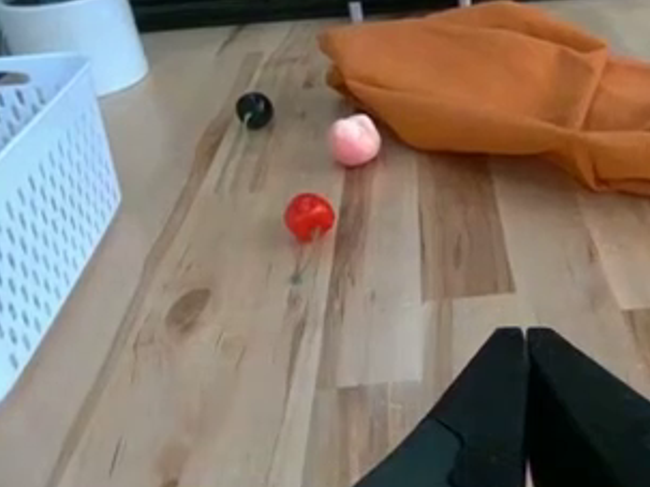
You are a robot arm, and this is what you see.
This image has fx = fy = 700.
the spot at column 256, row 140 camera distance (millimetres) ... 493
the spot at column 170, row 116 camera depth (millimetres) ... 550
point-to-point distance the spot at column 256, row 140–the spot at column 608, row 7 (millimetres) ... 373
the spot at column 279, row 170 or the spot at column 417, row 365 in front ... spot at column 417, row 365
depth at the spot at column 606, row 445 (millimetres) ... 65
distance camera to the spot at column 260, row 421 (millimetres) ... 283
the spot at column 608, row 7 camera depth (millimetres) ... 626
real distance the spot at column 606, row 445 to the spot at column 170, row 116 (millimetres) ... 518
